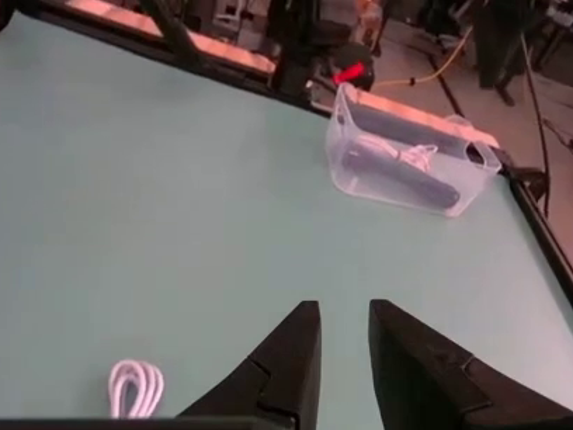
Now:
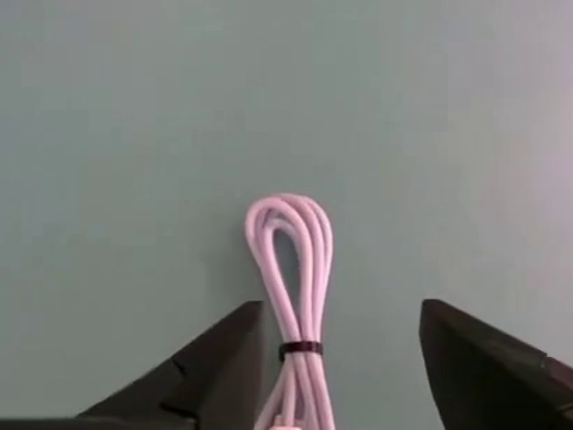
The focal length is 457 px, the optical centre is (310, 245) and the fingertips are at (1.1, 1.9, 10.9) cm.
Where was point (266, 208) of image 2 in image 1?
[123, 366]
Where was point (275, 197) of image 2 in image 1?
[132, 360]
